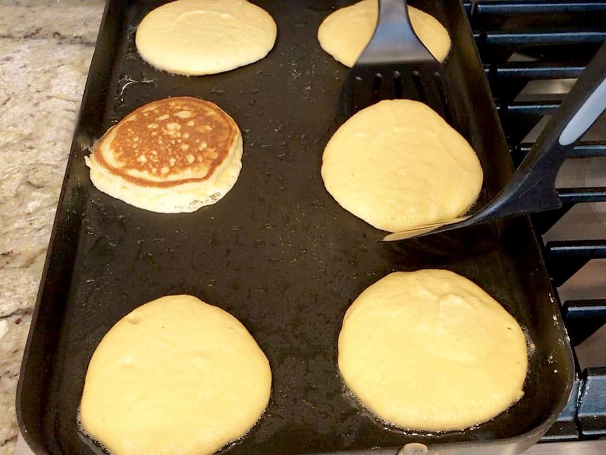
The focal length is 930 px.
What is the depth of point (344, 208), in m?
0.617
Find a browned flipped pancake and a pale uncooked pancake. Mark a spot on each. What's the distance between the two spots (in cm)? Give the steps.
Browned flipped pancake: at (169, 155), depth ≈ 62.2 cm
Pale uncooked pancake: at (431, 351), depth ≈ 53.8 cm
Gap across the image ≈ 20.3 cm
Depth gap = 62.2 − 53.8 = 8.4 cm
Straight-line distance = √(gap across the image² + depth gap²) = √(20.3² + 8.4²) = 22.0 cm
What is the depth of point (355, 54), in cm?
70.6
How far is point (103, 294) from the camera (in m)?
0.577
